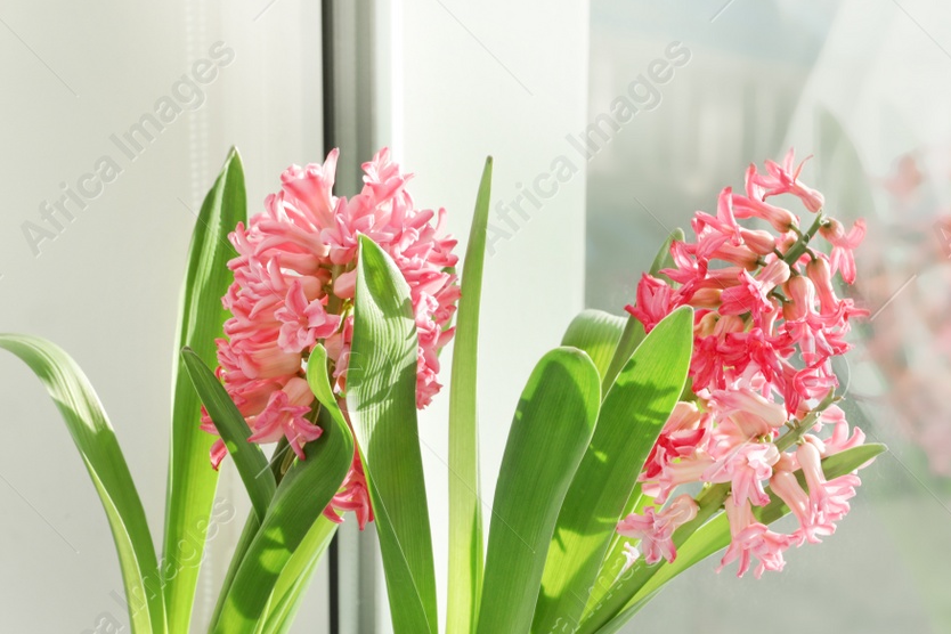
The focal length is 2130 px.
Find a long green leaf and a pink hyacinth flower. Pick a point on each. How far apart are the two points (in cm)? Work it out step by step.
Long green leaf: pixel (401, 521), depth ≈ 84.6 cm
Pink hyacinth flower: pixel (319, 299), depth ≈ 83.4 cm
Offset across the image ≈ 9.2 cm
Depth offset = 84.6 - 83.4 = 1.2 cm
Distance = √(offset across the image² + depth offset²) = √(9.2² + 1.2²) = 9.3 cm
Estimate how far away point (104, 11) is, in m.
1.194
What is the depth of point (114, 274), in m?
1.227
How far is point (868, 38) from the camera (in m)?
0.940
